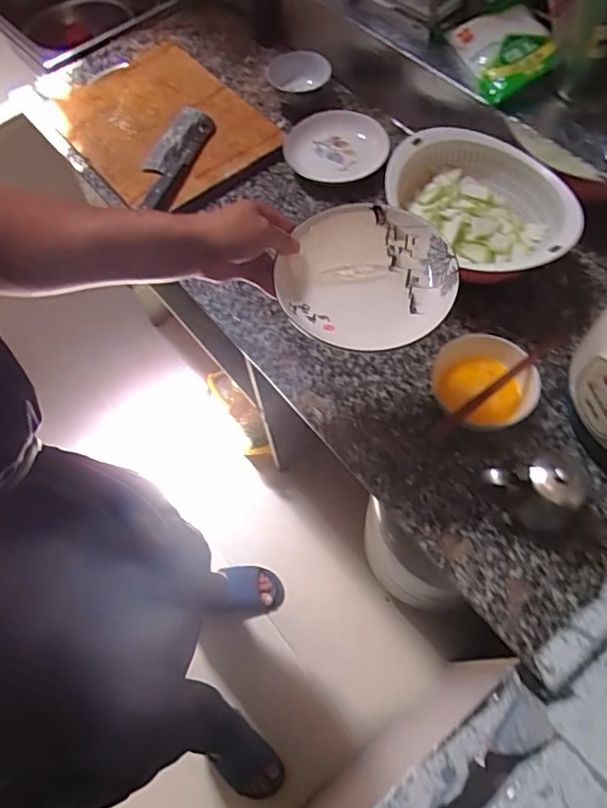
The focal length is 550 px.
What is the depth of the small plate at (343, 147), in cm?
93.7
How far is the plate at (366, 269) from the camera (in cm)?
55.7
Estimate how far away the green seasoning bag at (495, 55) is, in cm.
84.6
